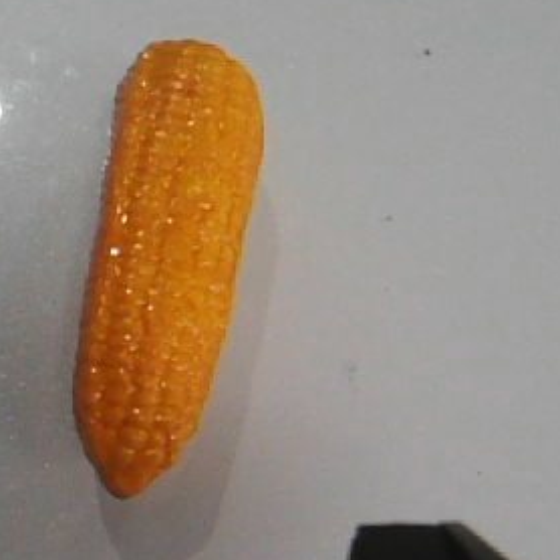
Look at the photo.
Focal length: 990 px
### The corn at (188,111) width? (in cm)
Around 4.0 centimeters

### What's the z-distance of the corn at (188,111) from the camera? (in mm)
Around 282 millimeters

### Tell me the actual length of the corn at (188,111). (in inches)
Around 5.2 inches

